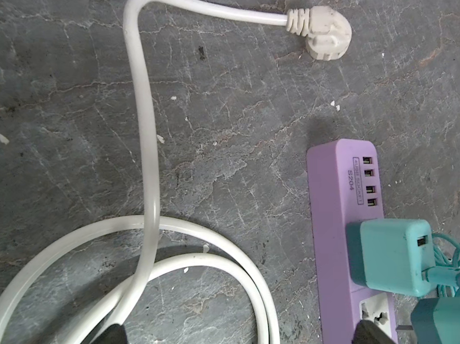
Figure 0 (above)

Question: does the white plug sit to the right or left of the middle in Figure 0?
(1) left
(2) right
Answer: (2)

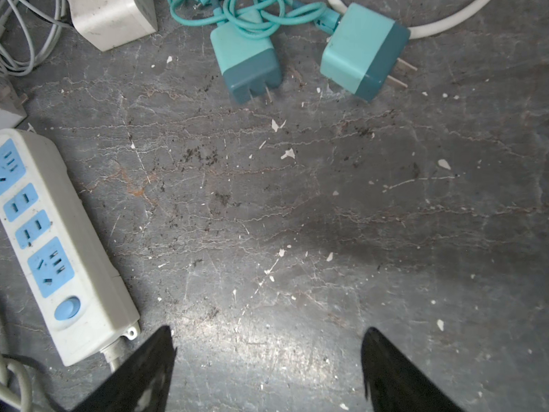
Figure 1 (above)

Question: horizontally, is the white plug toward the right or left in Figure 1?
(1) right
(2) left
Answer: (2)

